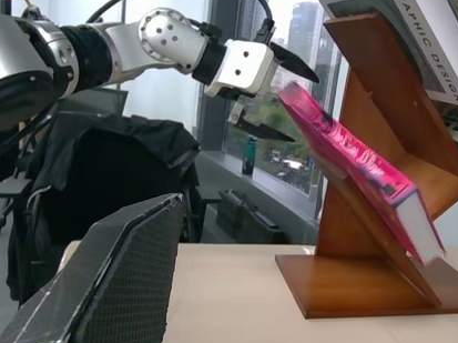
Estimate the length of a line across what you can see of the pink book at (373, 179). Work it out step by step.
True size ≈ 25.4 cm
Edge pixels: (283, 89), (443, 249)
Size in the image = √((443 − 283)² + (249 − 89)²) = 226 px
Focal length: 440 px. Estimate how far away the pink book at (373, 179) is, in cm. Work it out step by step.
Distance = focal length × true size ÷ size in the image = 440 × 25.4 ÷ 226 = 49.5 cm
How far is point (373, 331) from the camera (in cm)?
53.4
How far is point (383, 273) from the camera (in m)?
0.673
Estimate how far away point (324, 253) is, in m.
0.724
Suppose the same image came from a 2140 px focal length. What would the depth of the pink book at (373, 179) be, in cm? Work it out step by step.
Distance = focal length × true size ÷ size in the image = 2140 × 25.4 ÷ 226 = 240.5 cm
